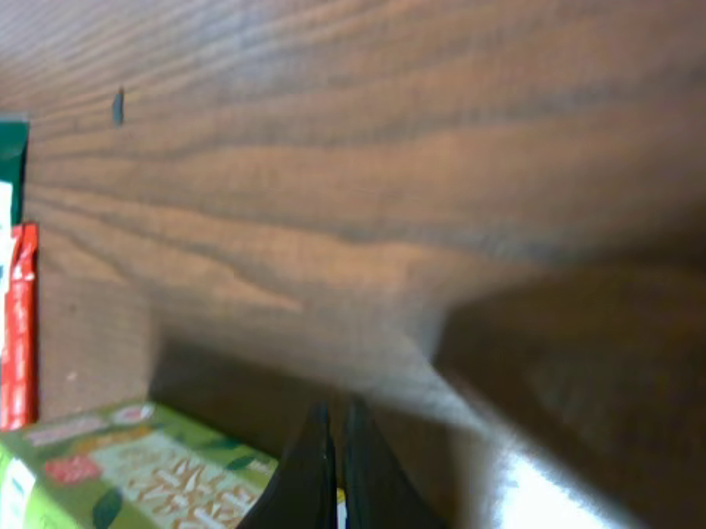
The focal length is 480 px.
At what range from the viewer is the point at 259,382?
0.494 ft

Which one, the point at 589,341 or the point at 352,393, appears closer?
the point at 589,341

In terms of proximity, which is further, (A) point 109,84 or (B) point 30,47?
(B) point 30,47

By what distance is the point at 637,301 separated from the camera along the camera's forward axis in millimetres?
89

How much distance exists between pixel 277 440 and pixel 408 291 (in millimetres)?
66

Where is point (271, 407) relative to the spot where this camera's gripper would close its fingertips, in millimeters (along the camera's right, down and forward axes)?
(-19, 10, 53)

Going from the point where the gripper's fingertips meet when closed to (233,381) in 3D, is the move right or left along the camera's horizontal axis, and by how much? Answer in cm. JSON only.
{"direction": "left", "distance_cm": 3.4}

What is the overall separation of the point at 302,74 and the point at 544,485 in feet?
0.40

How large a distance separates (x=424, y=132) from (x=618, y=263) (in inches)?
2.00

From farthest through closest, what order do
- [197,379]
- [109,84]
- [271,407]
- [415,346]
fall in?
[109,84], [197,379], [271,407], [415,346]

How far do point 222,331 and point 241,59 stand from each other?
92 mm

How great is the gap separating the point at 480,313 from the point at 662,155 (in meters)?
0.04

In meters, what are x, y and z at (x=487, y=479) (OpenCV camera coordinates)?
(0.029, 0.047, 0.106)

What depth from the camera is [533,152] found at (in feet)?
0.33

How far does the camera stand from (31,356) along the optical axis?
0.867 ft

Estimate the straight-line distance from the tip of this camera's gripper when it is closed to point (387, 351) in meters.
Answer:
0.03

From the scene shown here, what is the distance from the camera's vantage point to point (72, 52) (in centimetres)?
23.7

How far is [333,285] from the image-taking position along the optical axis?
0.434 feet

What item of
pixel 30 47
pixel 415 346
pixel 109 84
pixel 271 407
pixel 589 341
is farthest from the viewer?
pixel 30 47

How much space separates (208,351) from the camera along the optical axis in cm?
16.7

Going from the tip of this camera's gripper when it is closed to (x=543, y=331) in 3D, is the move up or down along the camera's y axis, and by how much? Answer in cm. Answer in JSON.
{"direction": "up", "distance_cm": 2.1}

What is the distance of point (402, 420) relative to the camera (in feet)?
0.39

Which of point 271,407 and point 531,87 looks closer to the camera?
point 531,87

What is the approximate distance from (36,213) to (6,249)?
3.7 cm

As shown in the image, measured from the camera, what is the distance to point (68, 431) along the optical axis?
15.2cm

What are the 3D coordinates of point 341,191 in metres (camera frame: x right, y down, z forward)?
(-0.003, -0.020, 0.130)

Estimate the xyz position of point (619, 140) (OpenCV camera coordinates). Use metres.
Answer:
(0.049, -0.023, 0.091)
